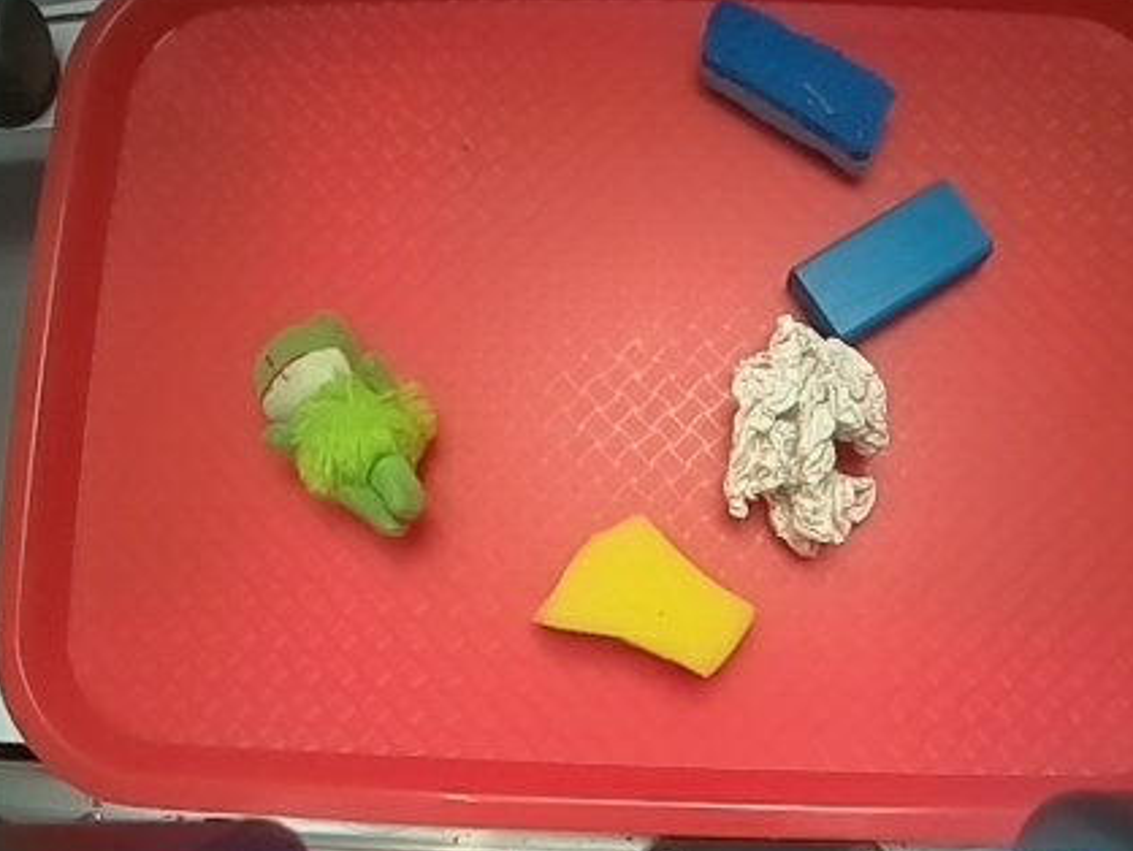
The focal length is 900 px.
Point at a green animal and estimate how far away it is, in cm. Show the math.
Position in the image: (345, 418)
Edge pixels: (264, 356), (424, 491)
Span in pixels = √((424 - 264)² + (491 - 356)²) = 209 px
True span ≈ 6.5 cm
Distance = focal length × true span / span in pixels = 900 × 6.5 / 209 = 28.0 cm
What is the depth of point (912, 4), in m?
0.307
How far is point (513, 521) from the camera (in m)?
0.296
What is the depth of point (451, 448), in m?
0.299
